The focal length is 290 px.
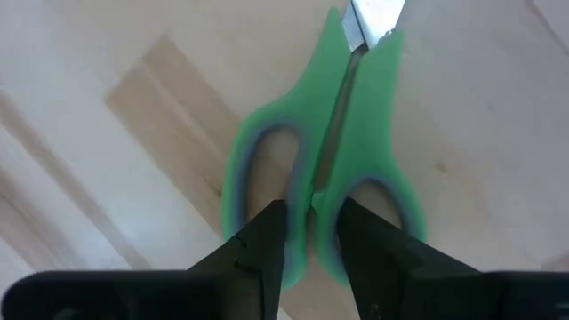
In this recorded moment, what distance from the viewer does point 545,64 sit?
0.080m

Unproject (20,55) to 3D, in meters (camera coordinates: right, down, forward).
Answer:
(-0.085, -0.034, 0.092)

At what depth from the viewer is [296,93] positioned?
0.086 metres

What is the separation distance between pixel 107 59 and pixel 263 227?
2.82 inches

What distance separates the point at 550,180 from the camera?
87 mm

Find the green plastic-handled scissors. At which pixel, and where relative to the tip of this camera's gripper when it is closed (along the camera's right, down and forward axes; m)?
(324,173), offset (0.002, -0.015, -0.019)

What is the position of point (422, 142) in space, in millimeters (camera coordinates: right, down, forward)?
(42, -6, 87)

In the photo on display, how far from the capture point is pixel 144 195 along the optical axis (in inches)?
3.94

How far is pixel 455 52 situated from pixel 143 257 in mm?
123

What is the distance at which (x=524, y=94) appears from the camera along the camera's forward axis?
8.2 cm

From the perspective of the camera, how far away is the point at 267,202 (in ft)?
0.308

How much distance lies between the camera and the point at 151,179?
98 millimetres

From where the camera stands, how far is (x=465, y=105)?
0.275 feet

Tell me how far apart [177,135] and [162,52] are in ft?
0.085

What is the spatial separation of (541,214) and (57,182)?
0.531 ft
